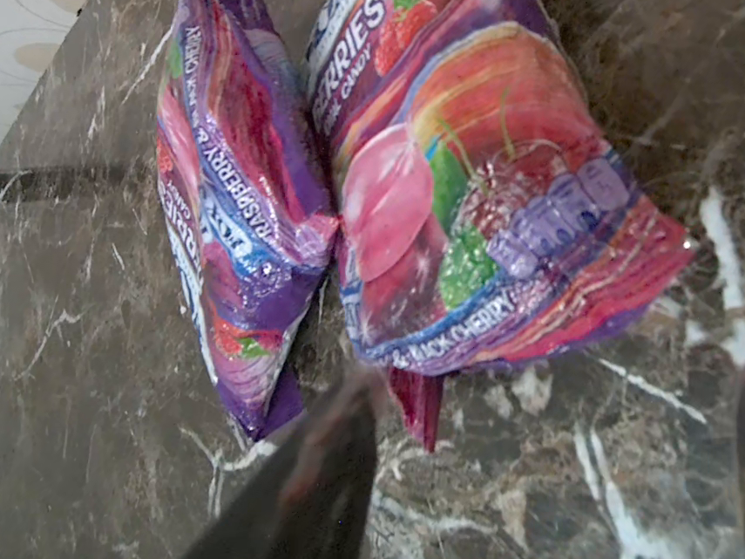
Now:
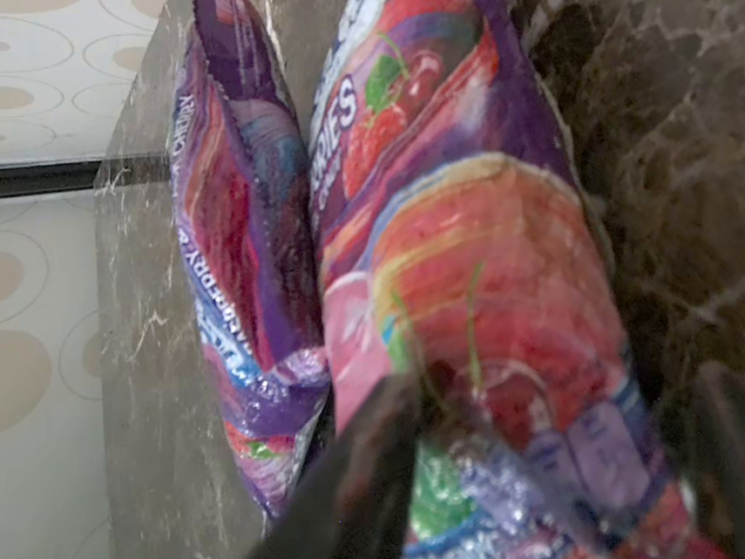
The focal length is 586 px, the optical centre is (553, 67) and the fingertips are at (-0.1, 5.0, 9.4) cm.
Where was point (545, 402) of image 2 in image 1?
[562, 158]
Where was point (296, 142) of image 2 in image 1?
[293, 67]
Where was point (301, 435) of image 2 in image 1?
[288, 332]
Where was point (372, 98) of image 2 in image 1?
[401, 1]
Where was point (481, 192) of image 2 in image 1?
[504, 45]
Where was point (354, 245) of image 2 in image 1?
[388, 108]
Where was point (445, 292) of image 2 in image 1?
[481, 109]
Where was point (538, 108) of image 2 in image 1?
[532, 2]
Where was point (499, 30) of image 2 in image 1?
out of view
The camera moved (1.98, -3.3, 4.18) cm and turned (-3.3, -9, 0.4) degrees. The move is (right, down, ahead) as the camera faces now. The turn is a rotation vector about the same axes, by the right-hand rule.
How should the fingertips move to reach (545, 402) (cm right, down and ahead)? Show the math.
Match in image 1: (562, 158)
Lens distortion: small
Without the rotation = (562, 158) rotated by (3.3, 9, -0.4) degrees = (655, 124)
Shift in y = 124 - 402 = -278 px
Pixels from centre = 124 - 67 = 57 px
Depth = (focal length * move down - pixels from centre * move ahead) / shift = (586 * (-3.3) - 57 * 4.18) / (-278) = (-1933.8 - 238.26) / (-278) = -2172.06 / (-278) = 7.8 cm
Right of the camera ≈ -0.1 cm
Down from the camera ≈ 4.2 cm
From the fingertips = (right, down, depth) - fingertips = (-0.1, 4.2, 7.8) - (-0.1, 5.0, 9.4) = (0.0, -0.8, -1.6) cm
Is that point where the fingertips would close? maybe
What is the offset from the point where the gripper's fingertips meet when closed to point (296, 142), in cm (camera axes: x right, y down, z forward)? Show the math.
Match in image 1: (293, 67)
Lens distortion: small
Without the rotation = (293, 67) rotated by (3.3, 9, -0.4) degrees = (396, 35)
Shift in y = 35 - 142 = -107 px
Pixels from centre = 35 - 67 = -32 px
Depth = (focal length * move down - pixels from centre * move ahead) / shift = (586 * (-3.3) - (-32) * 4.18) / (-107) = (-1933.8 - (-133.76)) / (-107) = -1800.04 / (-107) = 16.8 cm
Right of the camera ≈ -7.4 cm
Down from the camera ≈ 2.0 cm
From the fingertips = (right, down, depth) - fingertips = (-7.4, 2.0, 16.8) - (-0.1, 5.0, 9.4) = (-7.3, -3.0, 7.4) cm
Is that point where the fingertips would close? no
